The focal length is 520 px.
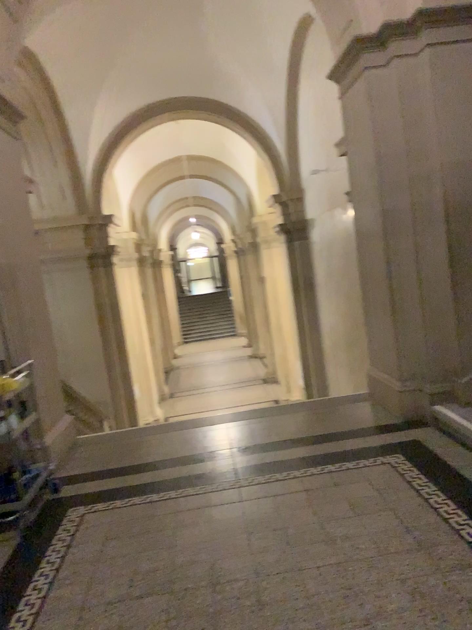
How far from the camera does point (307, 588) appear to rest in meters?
2.30

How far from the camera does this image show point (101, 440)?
4.80 meters

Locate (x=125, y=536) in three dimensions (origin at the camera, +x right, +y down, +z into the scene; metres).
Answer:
(-0.64, 1.27, 2.98)

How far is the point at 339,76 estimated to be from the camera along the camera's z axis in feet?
14.5

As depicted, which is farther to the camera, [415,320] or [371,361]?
[371,361]

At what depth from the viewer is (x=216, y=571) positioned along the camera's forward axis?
8.27 feet

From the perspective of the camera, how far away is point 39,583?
8.65 feet

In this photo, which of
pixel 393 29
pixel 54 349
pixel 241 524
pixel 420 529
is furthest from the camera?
pixel 54 349

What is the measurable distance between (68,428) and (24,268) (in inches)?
56.8

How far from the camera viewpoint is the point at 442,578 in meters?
2.24

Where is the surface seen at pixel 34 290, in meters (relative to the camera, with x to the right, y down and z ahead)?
(-1.67, -0.19, 4.31)

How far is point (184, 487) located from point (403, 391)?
200 cm

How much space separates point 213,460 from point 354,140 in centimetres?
283

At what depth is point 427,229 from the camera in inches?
155

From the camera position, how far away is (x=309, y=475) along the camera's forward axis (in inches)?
136

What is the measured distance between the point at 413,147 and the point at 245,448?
8.65 feet

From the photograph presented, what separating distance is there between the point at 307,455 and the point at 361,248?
5.96 ft

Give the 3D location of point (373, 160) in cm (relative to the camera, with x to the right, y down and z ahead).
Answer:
(109, -122, 417)

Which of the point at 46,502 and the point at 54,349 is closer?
the point at 46,502

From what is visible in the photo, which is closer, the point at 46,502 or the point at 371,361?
the point at 46,502

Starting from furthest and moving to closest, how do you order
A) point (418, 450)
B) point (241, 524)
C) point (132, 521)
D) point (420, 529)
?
point (418, 450)
point (132, 521)
point (241, 524)
point (420, 529)

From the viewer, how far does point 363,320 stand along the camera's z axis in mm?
4773

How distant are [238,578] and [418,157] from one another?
10.3 ft
